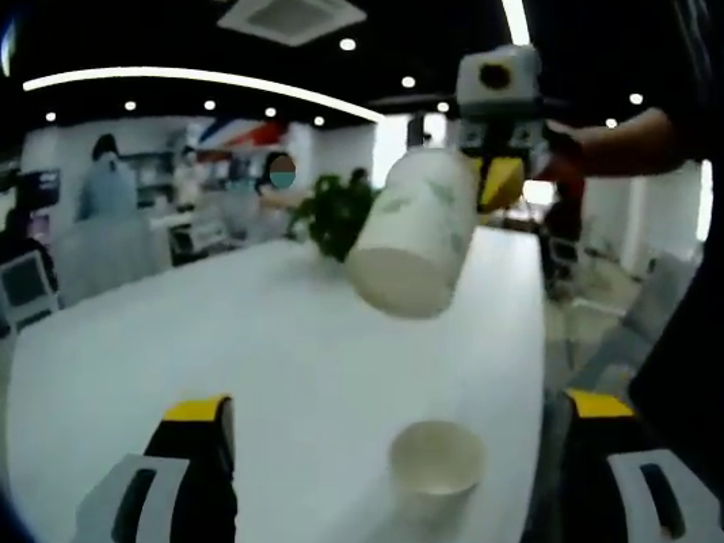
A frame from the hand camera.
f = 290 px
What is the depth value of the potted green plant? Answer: approx. 76.1cm
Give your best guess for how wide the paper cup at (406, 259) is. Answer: approx. 5.1cm
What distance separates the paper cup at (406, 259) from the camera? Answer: approx. 12.5cm
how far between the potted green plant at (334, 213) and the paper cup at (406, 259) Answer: approx. 67.4cm
